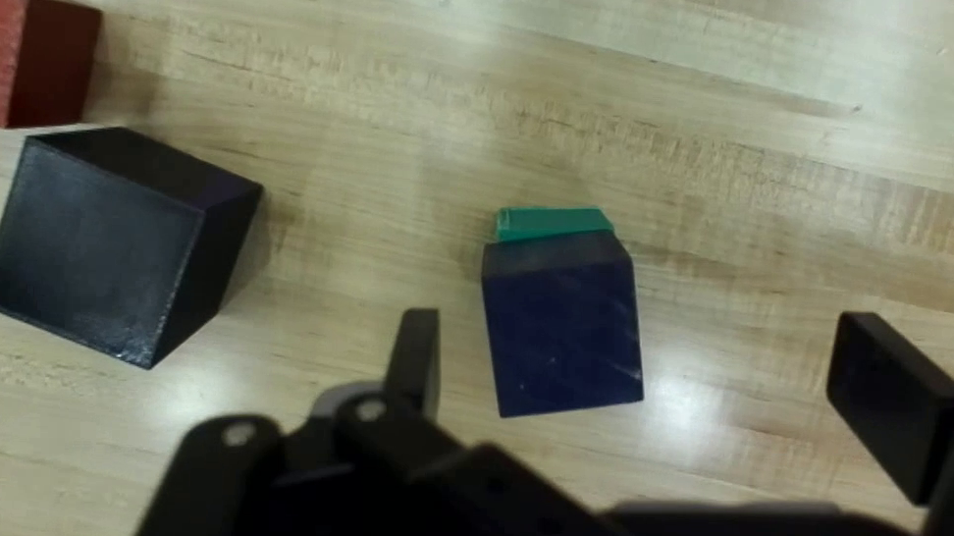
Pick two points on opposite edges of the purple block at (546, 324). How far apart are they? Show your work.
Physical size ~ 4.8 cm
Edge pixels: (488, 331), (637, 314)
Size in pixels = sqrt((637 - 488)**2 + (331 - 314)**2) = 150 px
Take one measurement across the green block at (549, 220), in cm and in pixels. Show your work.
Physical size ~ 4.7 cm
Edge pixels: (497, 226), (604, 215)
Size in pixels = sqrt((604 - 497)**2 + (226 - 215)**2) = 108 px
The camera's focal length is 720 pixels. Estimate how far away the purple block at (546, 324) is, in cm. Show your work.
Depth = focal length * physical size / size in pixels = 720 * 4.8 / 150 = 23.0 cm
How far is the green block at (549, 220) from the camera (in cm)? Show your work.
Depth = focal length * physical size / size in pixels = 720 * 4.7 / 108 = 31.3 cm
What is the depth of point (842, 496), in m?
0.355
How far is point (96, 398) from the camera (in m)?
0.343
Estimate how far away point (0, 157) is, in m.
0.318
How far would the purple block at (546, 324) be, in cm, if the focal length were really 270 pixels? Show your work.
Depth = focal length * physical size / size in pixels = 270 * 4.8 / 150 = 8.6 cm
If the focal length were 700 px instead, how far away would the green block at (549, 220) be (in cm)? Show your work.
Depth = focal length * physical size / size in pixels = 700 * 4.7 / 108 = 30.5 cm
